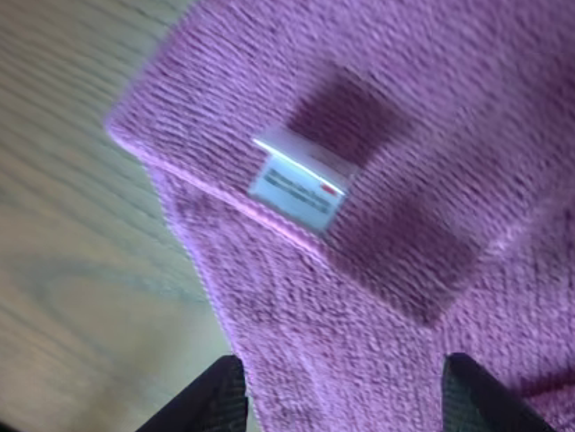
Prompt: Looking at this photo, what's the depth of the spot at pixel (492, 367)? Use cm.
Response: About 12.6 centimeters

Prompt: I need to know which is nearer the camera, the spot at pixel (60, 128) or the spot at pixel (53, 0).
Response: The spot at pixel (53, 0)

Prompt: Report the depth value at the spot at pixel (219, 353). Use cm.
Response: About 17.7 centimeters

